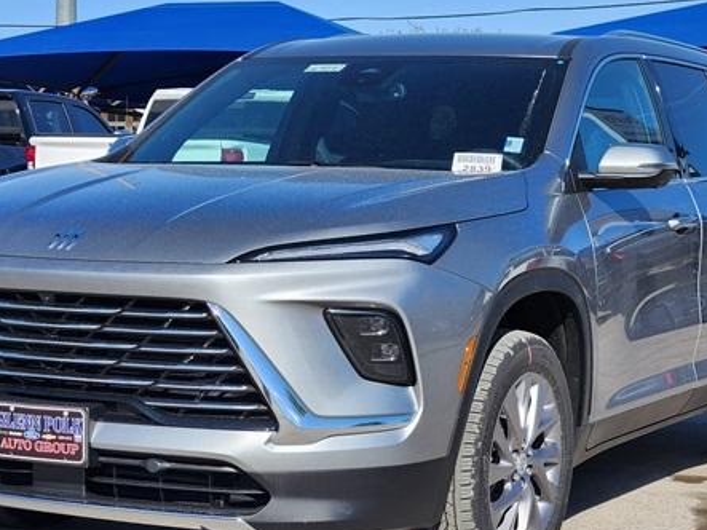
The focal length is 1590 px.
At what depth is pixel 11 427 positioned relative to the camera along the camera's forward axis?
443 centimetres

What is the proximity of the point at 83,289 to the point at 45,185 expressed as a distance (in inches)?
31.2

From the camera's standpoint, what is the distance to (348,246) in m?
4.33

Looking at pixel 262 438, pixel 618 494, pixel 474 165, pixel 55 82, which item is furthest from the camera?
pixel 55 82

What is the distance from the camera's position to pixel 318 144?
5639mm

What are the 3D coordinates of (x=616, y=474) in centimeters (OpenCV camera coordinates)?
(116, 93, 700)

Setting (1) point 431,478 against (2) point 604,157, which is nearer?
(1) point 431,478

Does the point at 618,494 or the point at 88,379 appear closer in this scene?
the point at 88,379

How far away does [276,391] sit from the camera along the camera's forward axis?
4.18 m

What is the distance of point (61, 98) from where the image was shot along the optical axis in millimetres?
16073

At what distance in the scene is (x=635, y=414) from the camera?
5.76m

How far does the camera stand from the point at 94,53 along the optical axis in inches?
906

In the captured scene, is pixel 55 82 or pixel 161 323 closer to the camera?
pixel 161 323

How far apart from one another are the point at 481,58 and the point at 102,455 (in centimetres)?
225

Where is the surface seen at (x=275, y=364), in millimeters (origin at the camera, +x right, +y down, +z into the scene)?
(-207, 264, 4187)

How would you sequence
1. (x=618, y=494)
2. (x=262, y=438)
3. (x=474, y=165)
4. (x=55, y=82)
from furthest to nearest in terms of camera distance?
(x=55, y=82) > (x=618, y=494) > (x=474, y=165) > (x=262, y=438)

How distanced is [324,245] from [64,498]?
3.37 ft

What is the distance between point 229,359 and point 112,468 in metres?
0.48

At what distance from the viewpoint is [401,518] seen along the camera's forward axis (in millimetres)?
4397

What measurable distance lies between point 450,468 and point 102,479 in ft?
3.20

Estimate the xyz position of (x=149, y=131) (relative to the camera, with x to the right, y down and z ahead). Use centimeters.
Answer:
(-78, -51, 609)

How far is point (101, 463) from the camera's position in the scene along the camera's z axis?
435cm

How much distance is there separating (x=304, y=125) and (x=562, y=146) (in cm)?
99
